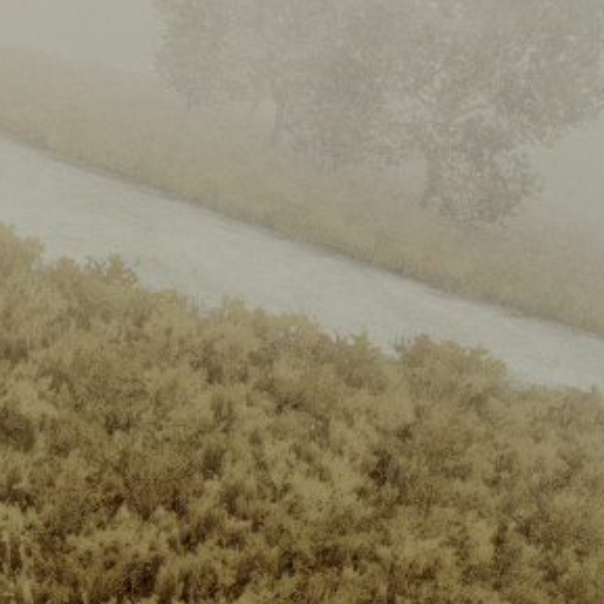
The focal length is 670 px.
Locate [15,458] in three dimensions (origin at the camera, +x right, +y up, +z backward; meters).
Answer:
(-2.02, -1.10, -4.51)

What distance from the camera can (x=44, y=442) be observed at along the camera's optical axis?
17.1ft

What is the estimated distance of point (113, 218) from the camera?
13.5m

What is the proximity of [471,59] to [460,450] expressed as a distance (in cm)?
1726

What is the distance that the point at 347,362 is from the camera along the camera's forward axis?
27.8ft

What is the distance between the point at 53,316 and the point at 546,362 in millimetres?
9940

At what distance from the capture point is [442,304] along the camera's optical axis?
50.0ft

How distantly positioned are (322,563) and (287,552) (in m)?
0.50

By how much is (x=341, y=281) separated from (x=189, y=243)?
10.7ft

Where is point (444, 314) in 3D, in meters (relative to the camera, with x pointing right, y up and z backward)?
(2.99, -0.35, -14.47)

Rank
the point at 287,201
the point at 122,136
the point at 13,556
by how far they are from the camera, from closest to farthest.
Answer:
the point at 13,556, the point at 287,201, the point at 122,136

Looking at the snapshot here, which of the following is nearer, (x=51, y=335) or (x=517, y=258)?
(x=51, y=335)

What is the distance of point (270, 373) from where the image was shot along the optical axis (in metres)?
7.66

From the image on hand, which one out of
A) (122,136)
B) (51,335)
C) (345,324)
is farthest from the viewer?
(122,136)

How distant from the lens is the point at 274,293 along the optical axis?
1209cm

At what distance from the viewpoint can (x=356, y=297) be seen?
13.6 meters

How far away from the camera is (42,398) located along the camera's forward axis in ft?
18.2

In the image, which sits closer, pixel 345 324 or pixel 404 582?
pixel 404 582

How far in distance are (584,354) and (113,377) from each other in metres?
12.2

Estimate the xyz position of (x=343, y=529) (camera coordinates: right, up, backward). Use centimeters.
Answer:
(36, -195, -548)

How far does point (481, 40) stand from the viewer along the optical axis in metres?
23.2

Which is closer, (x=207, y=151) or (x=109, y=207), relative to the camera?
(x=109, y=207)
